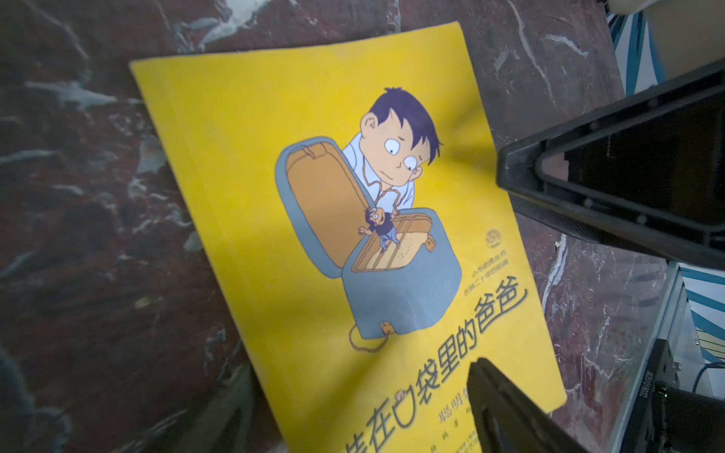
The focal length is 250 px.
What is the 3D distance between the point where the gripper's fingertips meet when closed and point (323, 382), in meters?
0.02

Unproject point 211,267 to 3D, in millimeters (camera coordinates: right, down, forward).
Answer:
(-57, 15, 96)

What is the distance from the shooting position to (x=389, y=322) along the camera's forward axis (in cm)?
11.9

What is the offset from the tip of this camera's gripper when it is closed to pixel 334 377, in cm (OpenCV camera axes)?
(-1.2, 0.9, 1.1)

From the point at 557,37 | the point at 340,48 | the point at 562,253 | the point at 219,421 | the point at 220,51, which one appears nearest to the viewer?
the point at 219,421

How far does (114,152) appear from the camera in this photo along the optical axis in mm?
85

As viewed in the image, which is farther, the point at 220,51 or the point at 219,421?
the point at 220,51

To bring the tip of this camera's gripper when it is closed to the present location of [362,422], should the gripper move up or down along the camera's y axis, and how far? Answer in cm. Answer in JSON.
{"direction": "down", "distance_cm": 2.8}

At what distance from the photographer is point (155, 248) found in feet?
0.29

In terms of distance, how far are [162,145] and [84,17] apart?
4.3cm

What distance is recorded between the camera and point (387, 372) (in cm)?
11.6

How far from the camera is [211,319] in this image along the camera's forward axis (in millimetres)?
95

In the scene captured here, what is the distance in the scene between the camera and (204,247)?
0.310ft

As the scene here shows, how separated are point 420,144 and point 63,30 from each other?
0.14m

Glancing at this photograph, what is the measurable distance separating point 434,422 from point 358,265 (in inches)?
3.21

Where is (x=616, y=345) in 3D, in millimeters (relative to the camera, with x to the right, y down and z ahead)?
(292, 129, 290)

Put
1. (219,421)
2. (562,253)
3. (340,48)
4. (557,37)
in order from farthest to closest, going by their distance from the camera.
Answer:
(557,37), (562,253), (340,48), (219,421)

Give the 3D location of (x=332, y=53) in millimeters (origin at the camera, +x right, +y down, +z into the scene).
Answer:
(-14, -78, 123)

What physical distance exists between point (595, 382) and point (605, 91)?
0.36 metres

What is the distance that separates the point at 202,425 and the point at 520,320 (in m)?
0.16

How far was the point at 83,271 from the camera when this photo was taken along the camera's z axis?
7.9cm

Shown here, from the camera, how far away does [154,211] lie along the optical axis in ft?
0.29

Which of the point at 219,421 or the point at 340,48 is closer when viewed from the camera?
the point at 219,421

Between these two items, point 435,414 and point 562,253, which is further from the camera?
point 562,253

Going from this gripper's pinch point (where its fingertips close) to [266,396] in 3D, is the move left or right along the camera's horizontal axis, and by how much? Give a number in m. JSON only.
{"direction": "left", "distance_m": 0.037}

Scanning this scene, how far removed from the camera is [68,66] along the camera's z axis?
0.268ft

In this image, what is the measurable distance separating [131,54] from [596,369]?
410 millimetres
